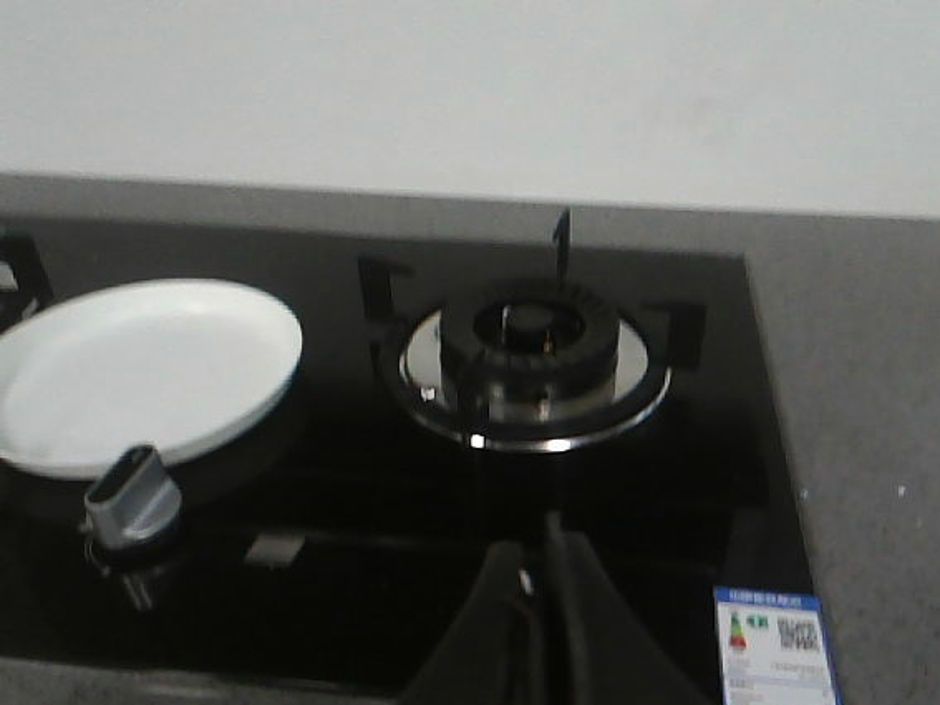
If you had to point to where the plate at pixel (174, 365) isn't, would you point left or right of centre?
right
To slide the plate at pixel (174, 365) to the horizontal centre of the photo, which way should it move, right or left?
right
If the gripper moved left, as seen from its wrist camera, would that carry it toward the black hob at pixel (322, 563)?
yes
